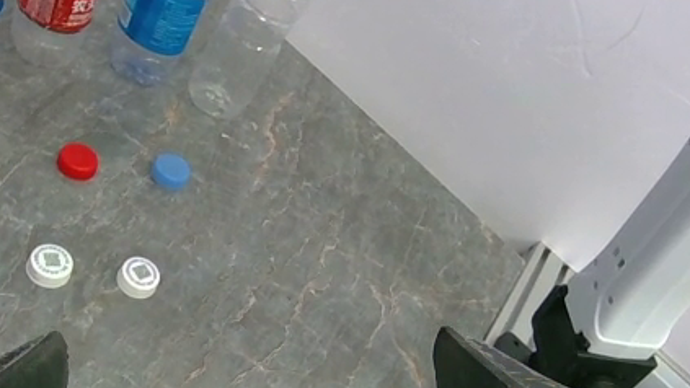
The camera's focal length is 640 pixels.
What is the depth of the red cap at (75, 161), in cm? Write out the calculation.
Physical span: about 3.2 cm
Opposite edges: (57, 161), (98, 161)
Span in pixels = 98 - 57 = 41 px
Depth = focal length * physical span / span in pixels = 640 * 3.2 / 41 = 50.0 cm
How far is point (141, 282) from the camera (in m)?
0.471
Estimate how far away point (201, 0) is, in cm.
56.1
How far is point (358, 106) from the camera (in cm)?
79.8
